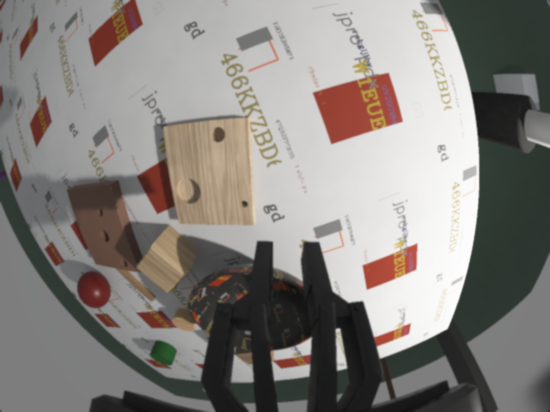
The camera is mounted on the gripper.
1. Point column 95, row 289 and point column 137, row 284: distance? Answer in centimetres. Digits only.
8.0
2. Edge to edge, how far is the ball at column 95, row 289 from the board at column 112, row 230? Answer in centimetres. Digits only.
2.2
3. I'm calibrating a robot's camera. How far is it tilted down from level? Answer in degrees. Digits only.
66
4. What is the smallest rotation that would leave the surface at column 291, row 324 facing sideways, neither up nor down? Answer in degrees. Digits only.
38
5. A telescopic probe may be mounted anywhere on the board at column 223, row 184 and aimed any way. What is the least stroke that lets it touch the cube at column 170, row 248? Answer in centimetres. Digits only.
1.8
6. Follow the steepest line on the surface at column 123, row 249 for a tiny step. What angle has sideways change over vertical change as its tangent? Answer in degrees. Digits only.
90
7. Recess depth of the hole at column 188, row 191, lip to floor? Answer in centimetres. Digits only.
0.6
